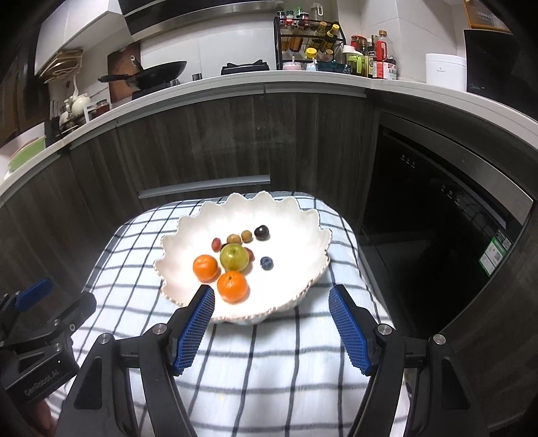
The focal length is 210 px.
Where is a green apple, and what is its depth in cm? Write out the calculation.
Location: (234, 255)
Edges: (219, 257), (248, 257)
Size in pixels = 248 - 219 = 29 px
True size ≈ 4.7 cm
Distance from the camera = focal length * true size / size in pixels = 210 * 4.7 / 29 = 34.0 cm
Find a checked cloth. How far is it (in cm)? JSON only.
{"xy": [282, 375], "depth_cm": 21.0}
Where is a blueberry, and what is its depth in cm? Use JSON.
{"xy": [266, 261], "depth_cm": 34.3}
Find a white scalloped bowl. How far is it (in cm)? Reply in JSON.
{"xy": [298, 244], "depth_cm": 37.0}
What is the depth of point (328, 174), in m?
0.769
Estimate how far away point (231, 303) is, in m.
0.294
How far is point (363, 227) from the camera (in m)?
0.874
